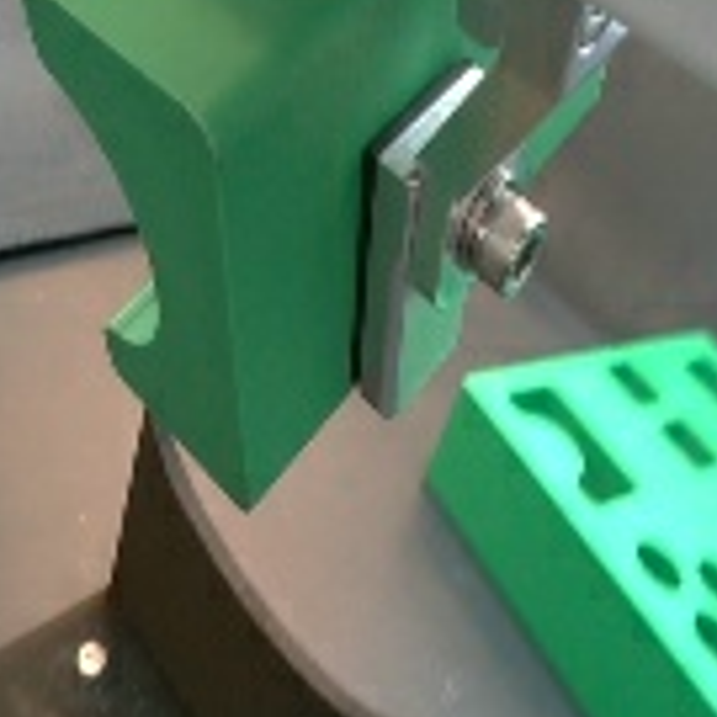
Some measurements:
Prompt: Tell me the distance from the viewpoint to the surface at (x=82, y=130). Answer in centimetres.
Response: 45.5 cm

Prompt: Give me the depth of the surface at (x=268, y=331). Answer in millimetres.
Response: 125 mm

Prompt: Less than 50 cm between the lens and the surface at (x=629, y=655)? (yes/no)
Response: yes

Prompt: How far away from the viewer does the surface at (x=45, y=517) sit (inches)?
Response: 12.6 in

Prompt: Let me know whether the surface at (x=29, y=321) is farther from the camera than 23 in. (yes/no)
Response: no

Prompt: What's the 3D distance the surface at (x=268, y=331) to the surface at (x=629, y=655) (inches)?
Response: 10.8 in

